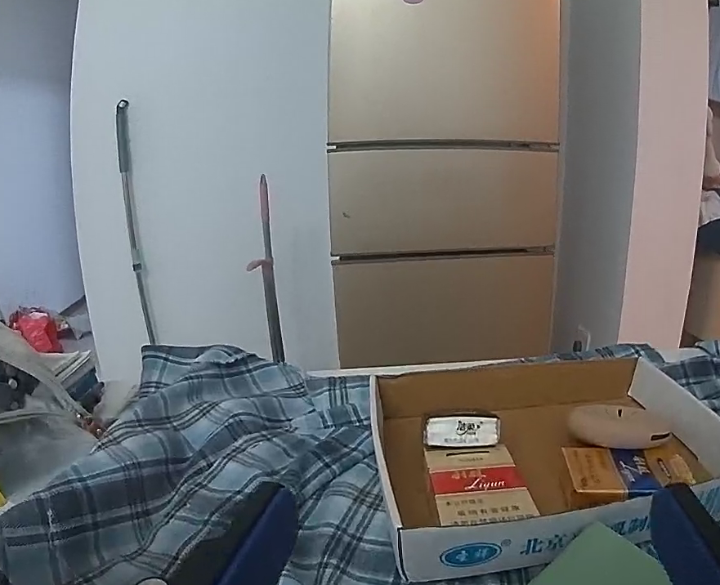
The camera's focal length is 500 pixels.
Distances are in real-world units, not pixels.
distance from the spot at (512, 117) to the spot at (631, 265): 0.5 m
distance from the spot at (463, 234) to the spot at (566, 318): 0.7 m
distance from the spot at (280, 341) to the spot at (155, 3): 1.2 m
